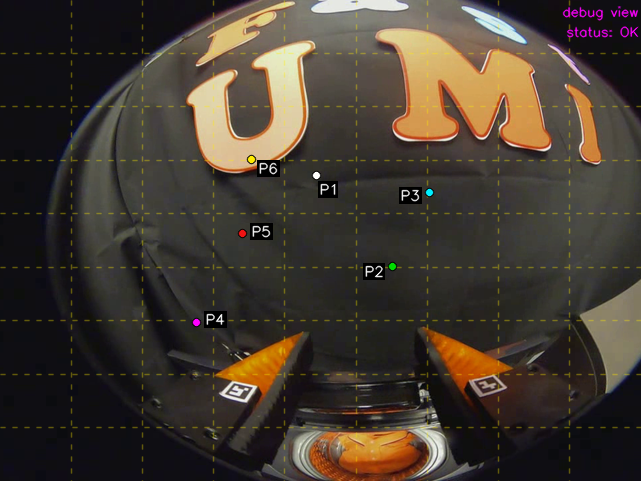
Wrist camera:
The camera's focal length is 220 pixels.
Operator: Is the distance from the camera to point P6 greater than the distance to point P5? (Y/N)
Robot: N
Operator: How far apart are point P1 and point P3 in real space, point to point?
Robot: around 0.214 m
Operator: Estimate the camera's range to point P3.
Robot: around 0.356 m
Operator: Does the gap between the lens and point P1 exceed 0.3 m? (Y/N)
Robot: Y
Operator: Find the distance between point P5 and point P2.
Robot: around 0.358 m
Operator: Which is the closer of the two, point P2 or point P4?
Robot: point P2
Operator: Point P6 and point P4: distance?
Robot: around 0.606 m
